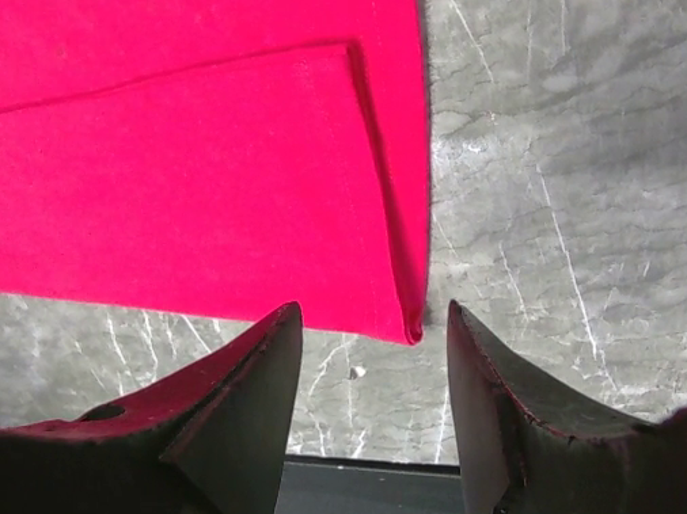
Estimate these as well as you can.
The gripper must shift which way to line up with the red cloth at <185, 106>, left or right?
left
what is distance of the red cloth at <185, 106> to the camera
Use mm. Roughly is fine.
210
